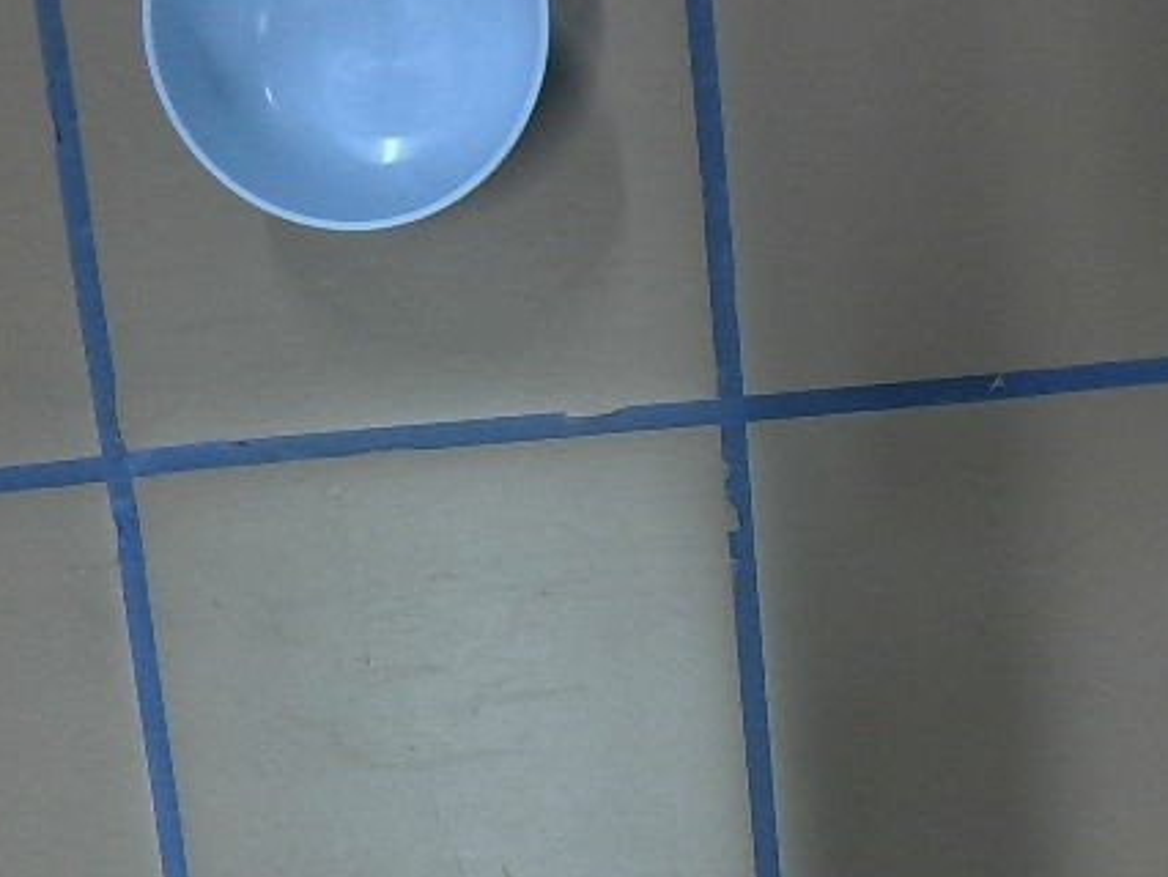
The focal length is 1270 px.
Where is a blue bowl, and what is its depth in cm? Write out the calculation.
Position in the image: (349, 56)
Edges: (152, 72), (544, 72)
Apparent span = 544 - 152 = 392 px
True span ~ 13.2 cm
Distance = focal length * true span / apparent span = 1270 * 13.2 / 392 = 42.8 cm
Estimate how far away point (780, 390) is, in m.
0.49
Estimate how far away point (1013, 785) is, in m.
0.51
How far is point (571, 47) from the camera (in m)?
0.47
